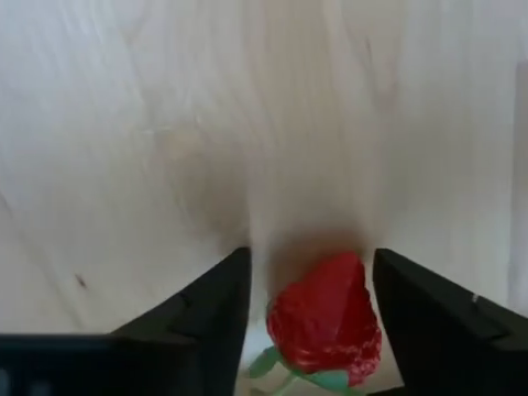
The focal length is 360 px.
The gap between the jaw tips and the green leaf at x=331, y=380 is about 3.3cm.
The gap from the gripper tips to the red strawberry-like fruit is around 2.4cm.
